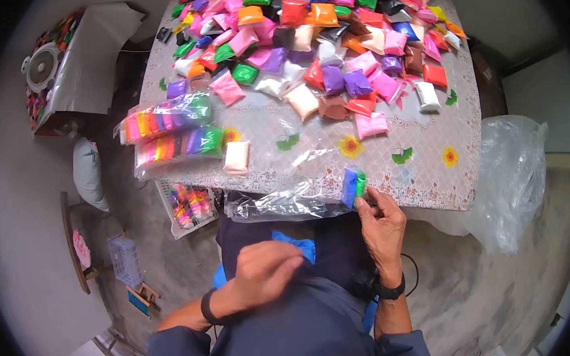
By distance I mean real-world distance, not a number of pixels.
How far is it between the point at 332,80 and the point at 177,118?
0.310 m

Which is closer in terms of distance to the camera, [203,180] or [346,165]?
[346,165]

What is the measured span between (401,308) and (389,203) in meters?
0.198

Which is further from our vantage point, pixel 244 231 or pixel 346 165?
pixel 244 231

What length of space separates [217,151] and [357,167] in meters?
0.280

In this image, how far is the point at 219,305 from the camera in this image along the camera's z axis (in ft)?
0.886

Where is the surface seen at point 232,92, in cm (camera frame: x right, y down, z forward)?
(-11.2, -18.2, 39.7)

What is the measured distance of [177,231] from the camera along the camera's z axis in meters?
1.002

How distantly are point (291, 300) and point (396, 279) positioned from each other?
208mm

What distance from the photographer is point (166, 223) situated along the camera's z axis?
3.902 feet

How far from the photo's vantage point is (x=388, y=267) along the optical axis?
27.2 centimetres

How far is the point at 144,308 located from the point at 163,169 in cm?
147.9

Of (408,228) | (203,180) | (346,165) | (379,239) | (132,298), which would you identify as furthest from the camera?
(132,298)

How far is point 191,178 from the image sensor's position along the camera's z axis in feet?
1.479

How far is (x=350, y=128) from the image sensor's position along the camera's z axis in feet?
1.231

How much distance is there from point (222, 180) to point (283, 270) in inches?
9.97

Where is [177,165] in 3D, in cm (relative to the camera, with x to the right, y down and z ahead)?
(-26.3, -3.2, 45.2)

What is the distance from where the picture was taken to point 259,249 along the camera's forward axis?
10.45 inches

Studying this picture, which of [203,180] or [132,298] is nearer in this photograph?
[203,180]

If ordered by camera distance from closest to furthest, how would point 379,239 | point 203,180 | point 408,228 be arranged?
1. point 379,239
2. point 203,180
3. point 408,228

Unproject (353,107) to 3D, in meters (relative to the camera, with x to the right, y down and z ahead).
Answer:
(0.126, -0.132, 0.349)

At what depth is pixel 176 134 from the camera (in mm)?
411

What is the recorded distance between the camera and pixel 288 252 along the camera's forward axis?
0.264 metres
